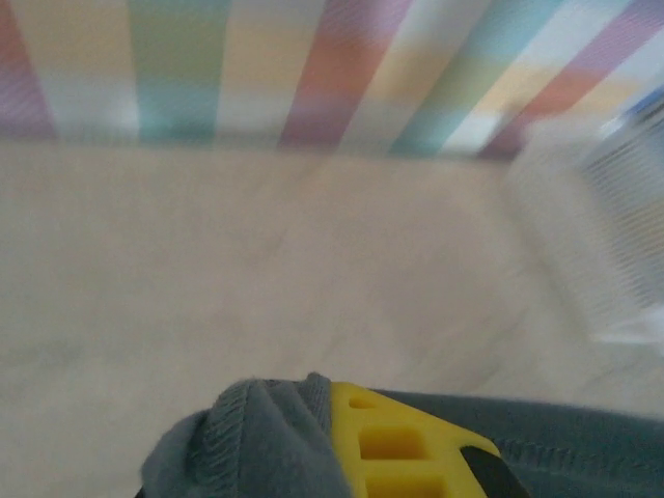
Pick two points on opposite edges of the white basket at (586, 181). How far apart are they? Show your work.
True span ≈ 31.4 cm
Edge pixels: (585, 122), (585, 324)
Span in pixels = 324 − 122 = 202 px
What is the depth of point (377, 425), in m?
0.070
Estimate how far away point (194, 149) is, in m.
0.502
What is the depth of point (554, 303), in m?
0.581
